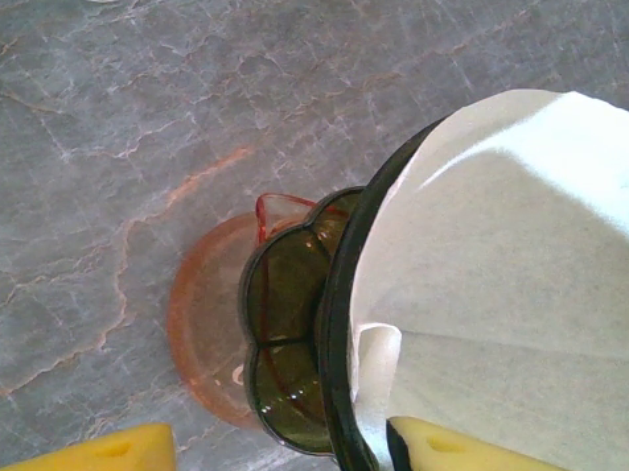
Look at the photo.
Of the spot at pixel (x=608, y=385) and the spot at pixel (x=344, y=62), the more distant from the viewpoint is the spot at pixel (x=344, y=62).
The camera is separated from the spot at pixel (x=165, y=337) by 0.236 meters.
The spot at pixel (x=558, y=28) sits 0.391 meters from the camera.
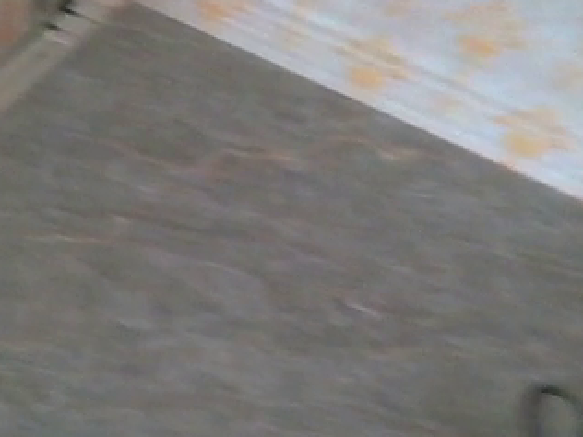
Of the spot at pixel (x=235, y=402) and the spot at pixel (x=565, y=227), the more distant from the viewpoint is the spot at pixel (x=565, y=227).
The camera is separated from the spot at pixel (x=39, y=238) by 0.441 meters.
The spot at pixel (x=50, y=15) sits 0.648 meters from the camera.
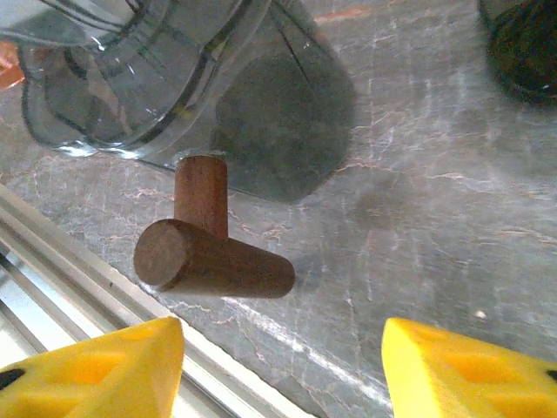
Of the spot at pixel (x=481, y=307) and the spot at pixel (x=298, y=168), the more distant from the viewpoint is the spot at pixel (x=298, y=168).
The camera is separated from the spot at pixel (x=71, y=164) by 0.261 meters.
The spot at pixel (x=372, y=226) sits 0.156 meters from the camera.
